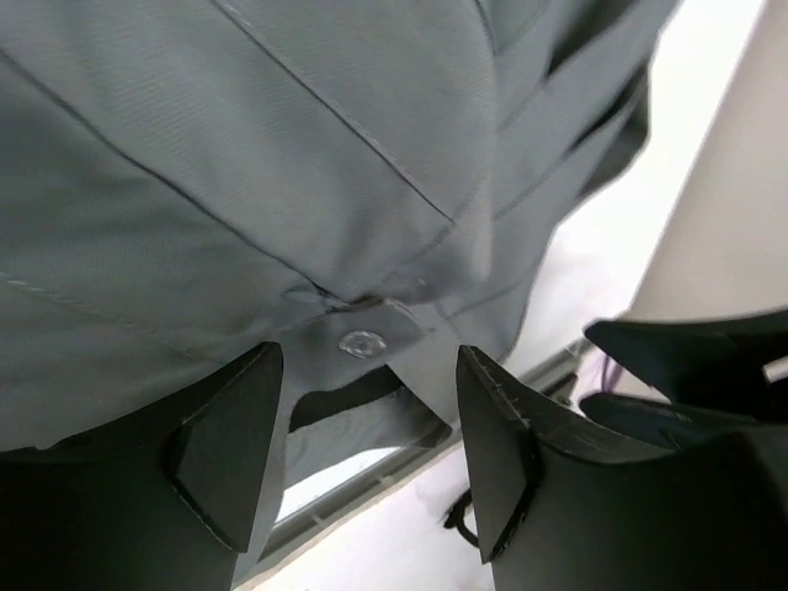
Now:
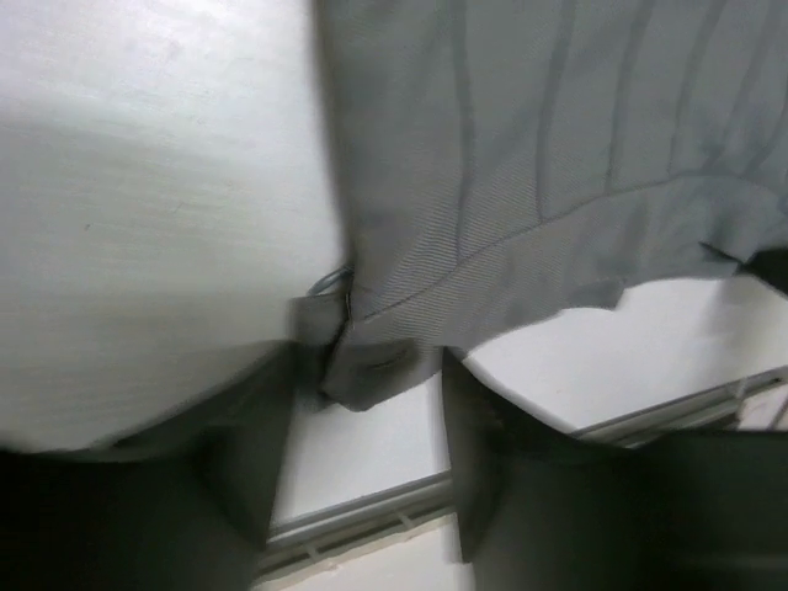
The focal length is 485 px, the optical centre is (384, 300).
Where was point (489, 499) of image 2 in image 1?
on the gripper
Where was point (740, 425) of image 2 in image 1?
[574, 383]
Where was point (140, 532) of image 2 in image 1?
on the gripper
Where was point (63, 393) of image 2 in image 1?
out of view
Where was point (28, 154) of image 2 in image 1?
out of view
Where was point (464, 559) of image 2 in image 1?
on the gripper
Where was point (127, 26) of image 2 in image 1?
out of view
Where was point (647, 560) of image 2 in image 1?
on the gripper
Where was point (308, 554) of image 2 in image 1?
out of view
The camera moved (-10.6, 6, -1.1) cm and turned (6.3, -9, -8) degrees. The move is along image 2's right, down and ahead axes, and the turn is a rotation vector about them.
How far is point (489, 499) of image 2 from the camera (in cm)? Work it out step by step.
Same point in image 1: it moves with the camera, so can't triangulate
Depth by eye ≈ 6.2 cm
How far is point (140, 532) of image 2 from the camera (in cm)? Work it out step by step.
Same point in image 1: it moves with the camera, so can't triangulate
Depth by eye ≈ 5.6 cm
